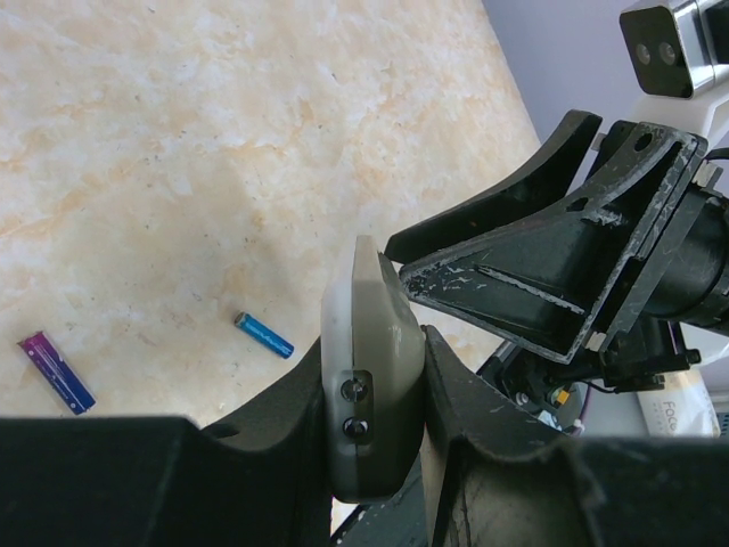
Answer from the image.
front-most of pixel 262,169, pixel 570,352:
pixel 570,352
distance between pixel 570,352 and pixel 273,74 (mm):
304
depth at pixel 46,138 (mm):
263
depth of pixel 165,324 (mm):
282
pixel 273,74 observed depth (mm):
384
